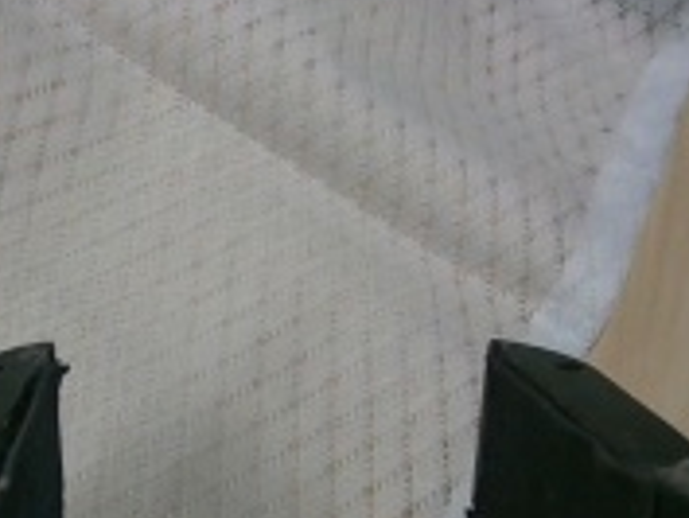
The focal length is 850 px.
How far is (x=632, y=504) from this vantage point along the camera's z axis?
2.91 inches

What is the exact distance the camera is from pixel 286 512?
135 mm

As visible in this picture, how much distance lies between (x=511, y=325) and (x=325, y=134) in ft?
0.173

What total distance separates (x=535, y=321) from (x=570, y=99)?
0.192 ft

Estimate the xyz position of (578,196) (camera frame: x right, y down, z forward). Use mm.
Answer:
(47, -12, 188)

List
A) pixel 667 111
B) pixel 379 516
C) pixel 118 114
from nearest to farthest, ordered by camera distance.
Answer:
1. pixel 379 516
2. pixel 118 114
3. pixel 667 111

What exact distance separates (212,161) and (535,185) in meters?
0.068

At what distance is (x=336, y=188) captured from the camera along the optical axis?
0.170m

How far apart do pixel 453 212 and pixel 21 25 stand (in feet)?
0.306

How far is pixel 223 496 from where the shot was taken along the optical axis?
0.133 meters

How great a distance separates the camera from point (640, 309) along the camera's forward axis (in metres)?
0.179

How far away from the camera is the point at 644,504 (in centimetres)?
7.3

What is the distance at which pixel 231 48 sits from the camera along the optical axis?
0.179 metres

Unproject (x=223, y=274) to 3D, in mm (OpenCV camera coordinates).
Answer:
(-22, 3, 153)

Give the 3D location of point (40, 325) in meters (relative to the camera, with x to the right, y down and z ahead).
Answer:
(-0.052, 0.011, 0.138)

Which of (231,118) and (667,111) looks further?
(667,111)

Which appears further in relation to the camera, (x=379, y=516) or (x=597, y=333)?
(x=597, y=333)

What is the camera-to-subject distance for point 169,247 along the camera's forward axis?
0.152 metres

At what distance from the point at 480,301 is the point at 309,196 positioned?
38 mm

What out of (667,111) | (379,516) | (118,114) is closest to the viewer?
(379,516)

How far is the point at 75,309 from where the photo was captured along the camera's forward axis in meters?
0.141

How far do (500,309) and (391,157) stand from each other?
0.038 metres

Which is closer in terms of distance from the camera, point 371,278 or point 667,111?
point 371,278
